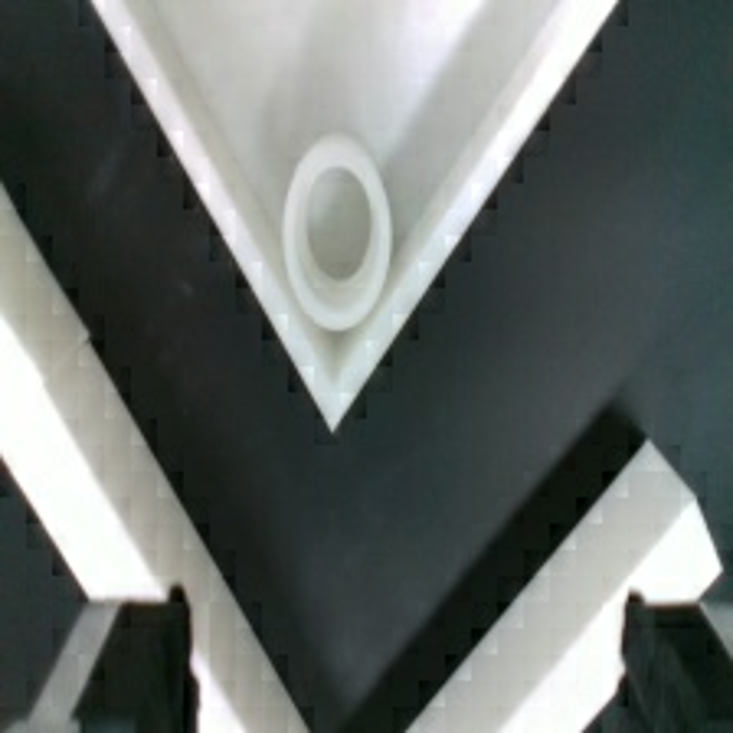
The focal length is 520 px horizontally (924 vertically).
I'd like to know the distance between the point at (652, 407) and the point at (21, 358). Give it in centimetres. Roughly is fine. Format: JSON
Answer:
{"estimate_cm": 22}
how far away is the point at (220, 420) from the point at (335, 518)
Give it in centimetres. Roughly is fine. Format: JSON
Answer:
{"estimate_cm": 5}
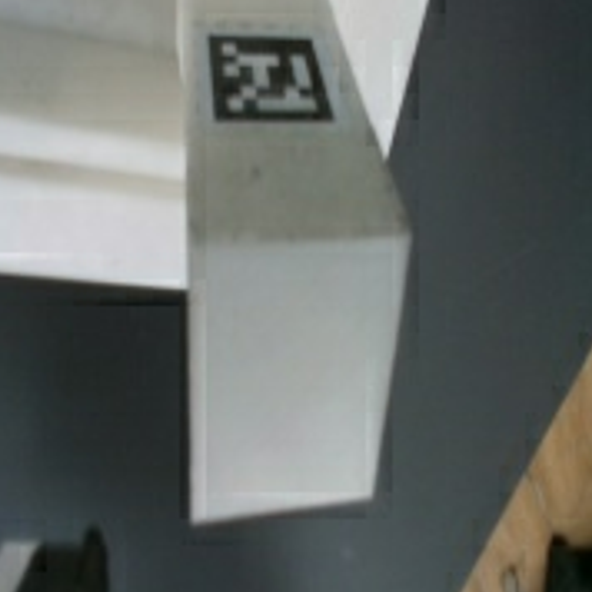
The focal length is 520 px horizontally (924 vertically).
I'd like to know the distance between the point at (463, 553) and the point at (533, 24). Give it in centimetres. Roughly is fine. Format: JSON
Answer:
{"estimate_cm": 22}
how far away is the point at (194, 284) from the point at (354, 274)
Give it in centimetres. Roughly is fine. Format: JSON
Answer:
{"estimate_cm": 2}
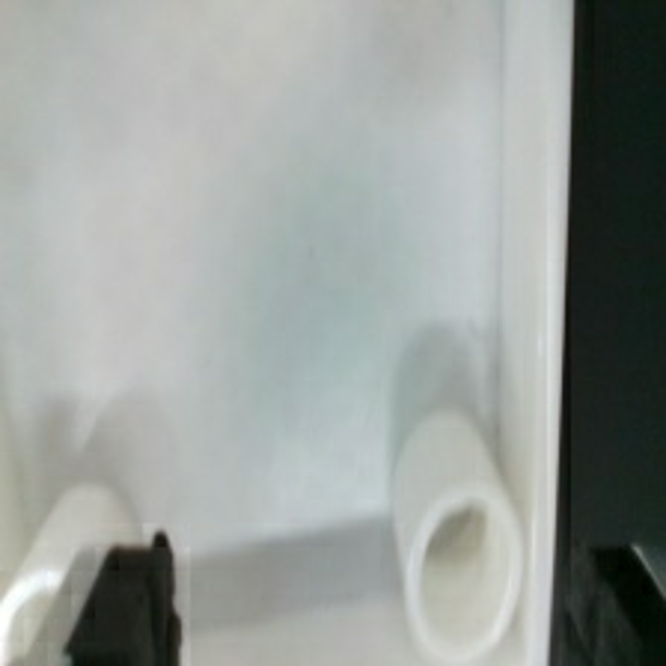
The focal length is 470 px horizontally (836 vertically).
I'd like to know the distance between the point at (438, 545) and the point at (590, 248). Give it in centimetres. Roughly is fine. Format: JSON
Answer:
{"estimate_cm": 7}
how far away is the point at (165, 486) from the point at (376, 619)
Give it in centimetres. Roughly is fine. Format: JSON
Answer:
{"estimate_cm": 8}
